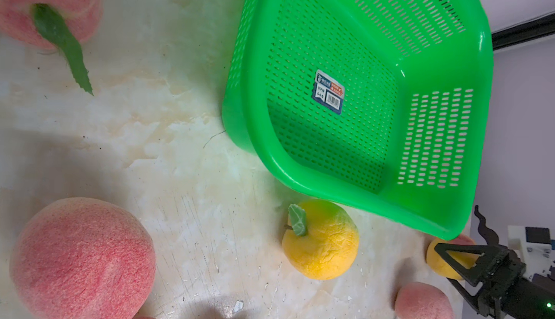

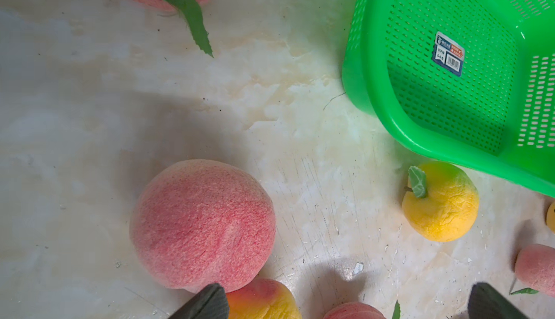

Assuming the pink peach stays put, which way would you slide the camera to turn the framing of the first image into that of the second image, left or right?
left

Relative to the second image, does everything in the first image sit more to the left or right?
left

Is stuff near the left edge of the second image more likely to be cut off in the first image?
yes

